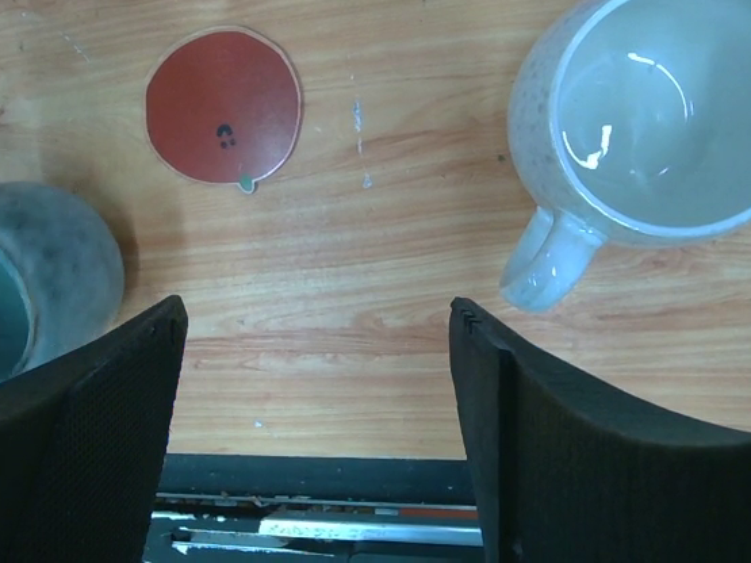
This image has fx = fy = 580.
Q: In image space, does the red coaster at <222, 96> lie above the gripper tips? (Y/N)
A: Y.
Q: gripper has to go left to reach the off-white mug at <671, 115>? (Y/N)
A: N
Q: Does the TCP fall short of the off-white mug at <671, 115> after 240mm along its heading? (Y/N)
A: N
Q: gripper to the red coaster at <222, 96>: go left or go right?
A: Left, no doubt.
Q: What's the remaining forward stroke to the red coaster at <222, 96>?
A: Still 16.6cm.
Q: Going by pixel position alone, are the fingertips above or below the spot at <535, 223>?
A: In the 2D image, the fingertips are below the spot at <535, 223>.
